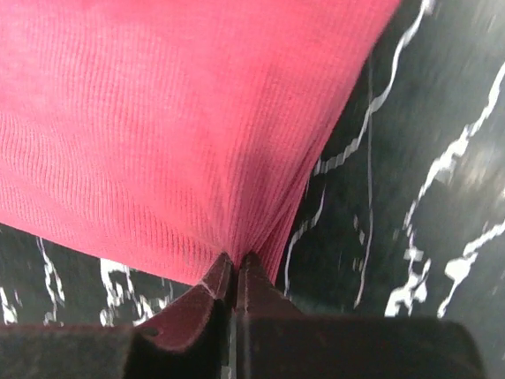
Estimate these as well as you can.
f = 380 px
- Does the ribbed cloth at (124, 125) sit on the left-hand side of the gripper in this picture?
= yes
- how far away is the ribbed cloth at (124, 125) from the camera in this shot
Report lengths in centimetres. Roughly is fine. Leave out the unit.
= 13
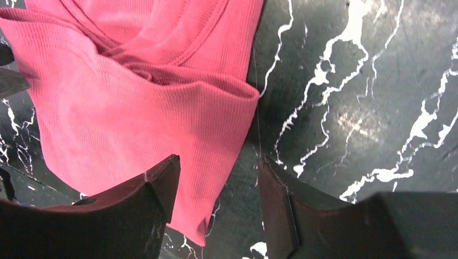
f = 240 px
- Does the ribbed cloth at (132, 66) sit on the left-hand side of the gripper in this picture?
= yes
- how far away is the ribbed cloth at (132, 66) from the camera in this shot
Report lengths in centimetres. Roughly is fine. Leave out the unit.
= 16
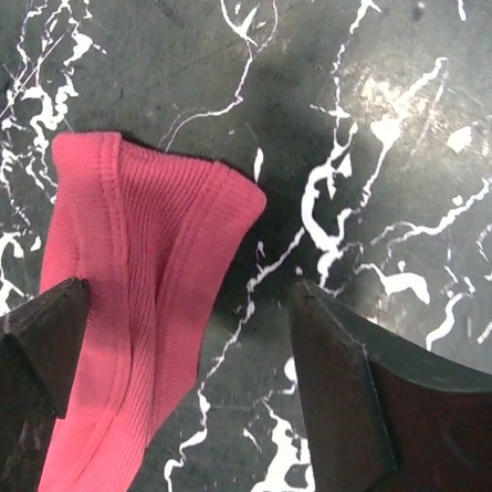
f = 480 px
- how far away is the cloth at (155, 215) from the camera in this shot
Report lengths in centimetres. Roughly is fine. Leave out the unit.
= 15
